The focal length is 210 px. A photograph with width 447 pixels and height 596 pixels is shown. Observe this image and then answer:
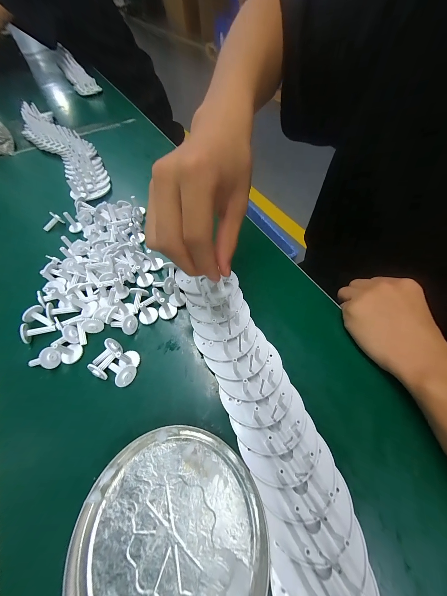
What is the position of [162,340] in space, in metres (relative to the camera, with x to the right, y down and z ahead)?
(-0.063, 0.045, 0.218)

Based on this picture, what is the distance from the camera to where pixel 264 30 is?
0.210m

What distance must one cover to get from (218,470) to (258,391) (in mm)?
66

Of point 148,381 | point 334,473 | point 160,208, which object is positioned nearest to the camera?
point 160,208

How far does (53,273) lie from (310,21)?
1.188ft

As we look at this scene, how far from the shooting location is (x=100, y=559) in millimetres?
140

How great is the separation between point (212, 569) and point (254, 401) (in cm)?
10.5

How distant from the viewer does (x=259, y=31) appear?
8.26 inches

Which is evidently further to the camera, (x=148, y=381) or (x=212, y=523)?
(x=148, y=381)

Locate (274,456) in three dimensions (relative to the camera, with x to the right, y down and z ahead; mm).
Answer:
(39, 119, 158)

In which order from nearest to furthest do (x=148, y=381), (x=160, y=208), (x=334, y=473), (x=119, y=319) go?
(x=160, y=208) < (x=334, y=473) < (x=148, y=381) < (x=119, y=319)

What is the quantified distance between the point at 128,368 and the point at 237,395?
0.332 ft

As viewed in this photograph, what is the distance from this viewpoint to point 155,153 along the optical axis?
427 mm

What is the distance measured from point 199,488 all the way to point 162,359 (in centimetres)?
10.6

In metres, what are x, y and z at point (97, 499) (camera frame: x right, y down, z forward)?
(-0.090, 0.144, 0.149)

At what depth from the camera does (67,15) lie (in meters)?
0.682

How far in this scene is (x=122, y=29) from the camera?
30.75 inches

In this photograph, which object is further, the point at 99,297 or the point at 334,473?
the point at 99,297

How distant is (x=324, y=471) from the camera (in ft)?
0.510

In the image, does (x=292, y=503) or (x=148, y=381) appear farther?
(x=148, y=381)

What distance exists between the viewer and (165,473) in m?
0.163

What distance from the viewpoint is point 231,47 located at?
207mm

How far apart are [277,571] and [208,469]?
0.067 metres
